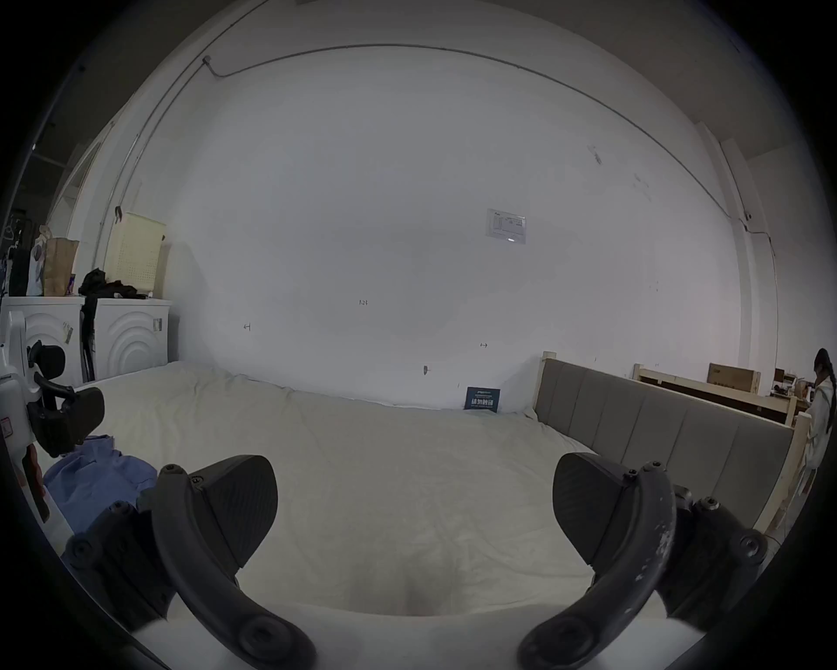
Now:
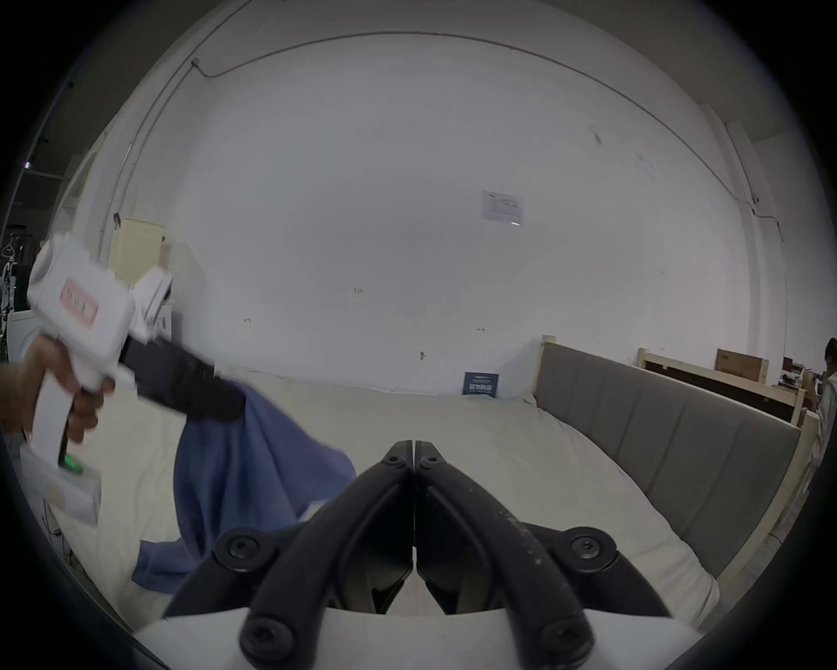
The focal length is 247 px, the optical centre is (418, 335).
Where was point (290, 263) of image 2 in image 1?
[294, 271]
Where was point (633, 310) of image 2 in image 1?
[628, 327]
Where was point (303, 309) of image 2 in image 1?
[306, 319]
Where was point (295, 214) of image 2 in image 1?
[301, 223]
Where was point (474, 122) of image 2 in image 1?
[481, 140]
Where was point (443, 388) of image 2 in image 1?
[445, 402]
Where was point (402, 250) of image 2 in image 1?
[408, 264]
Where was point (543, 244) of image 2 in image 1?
[545, 262]
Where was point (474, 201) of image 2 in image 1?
[480, 219]
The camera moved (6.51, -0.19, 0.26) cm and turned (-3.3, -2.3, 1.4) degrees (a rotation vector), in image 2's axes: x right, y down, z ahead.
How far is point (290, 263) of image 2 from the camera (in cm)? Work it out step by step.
In image 1: (294, 271)
Lens distortion: too large to triangulate
Depth ~ 113.0 cm
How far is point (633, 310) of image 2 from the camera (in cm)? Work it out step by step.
In image 1: (628, 327)
Lens distortion: too large to triangulate
Depth ~ 117.4 cm
